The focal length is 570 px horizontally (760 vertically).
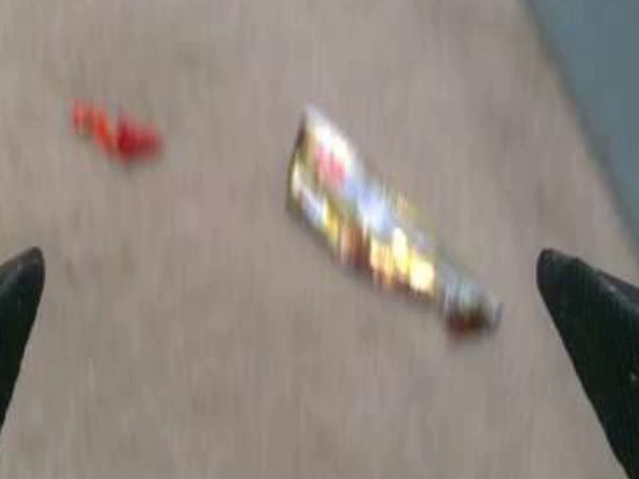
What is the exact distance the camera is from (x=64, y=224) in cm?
43.5

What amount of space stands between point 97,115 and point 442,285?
33.2 cm

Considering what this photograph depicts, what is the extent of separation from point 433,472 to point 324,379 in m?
0.089

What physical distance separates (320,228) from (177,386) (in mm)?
175

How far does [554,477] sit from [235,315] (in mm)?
248

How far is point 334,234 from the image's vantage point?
49.3 cm

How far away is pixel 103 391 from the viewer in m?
0.365

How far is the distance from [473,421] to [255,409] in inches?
6.52

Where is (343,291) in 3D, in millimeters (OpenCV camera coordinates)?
(19, 32, 475)

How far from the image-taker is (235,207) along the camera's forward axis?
0.499 metres

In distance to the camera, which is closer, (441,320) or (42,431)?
(42,431)

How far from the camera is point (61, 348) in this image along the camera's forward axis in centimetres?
37.4

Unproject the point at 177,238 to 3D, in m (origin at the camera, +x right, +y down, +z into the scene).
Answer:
(-0.118, -0.001, 0.460)

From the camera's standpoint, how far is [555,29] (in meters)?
0.683

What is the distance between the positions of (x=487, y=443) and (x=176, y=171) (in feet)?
1.005

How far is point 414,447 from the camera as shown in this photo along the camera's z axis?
1.350 feet

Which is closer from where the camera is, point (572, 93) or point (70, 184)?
point (70, 184)

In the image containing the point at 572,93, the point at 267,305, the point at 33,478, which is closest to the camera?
the point at 33,478

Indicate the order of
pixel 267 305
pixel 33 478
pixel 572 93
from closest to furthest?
pixel 33 478 → pixel 267 305 → pixel 572 93

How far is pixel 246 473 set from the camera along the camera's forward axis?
1.194 feet

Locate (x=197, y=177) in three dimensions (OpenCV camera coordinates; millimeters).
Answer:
(-111, -43, 507)

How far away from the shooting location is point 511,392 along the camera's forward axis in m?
0.465

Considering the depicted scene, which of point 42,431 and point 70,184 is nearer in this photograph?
point 42,431
